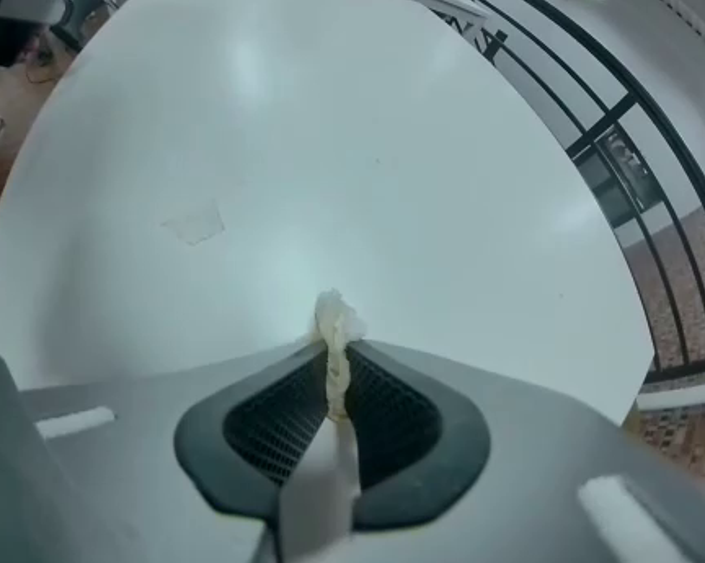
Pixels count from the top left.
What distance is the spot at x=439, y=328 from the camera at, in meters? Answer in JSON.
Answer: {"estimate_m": 0.128}
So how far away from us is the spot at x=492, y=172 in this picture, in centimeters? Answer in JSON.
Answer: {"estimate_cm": 18.2}
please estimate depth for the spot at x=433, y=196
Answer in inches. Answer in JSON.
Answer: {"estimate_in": 6.1}
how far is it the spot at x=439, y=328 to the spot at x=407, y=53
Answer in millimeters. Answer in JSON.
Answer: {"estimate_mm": 311}
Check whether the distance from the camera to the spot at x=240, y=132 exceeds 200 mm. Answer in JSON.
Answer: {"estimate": false}
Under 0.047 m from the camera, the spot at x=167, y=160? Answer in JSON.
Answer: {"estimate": false}
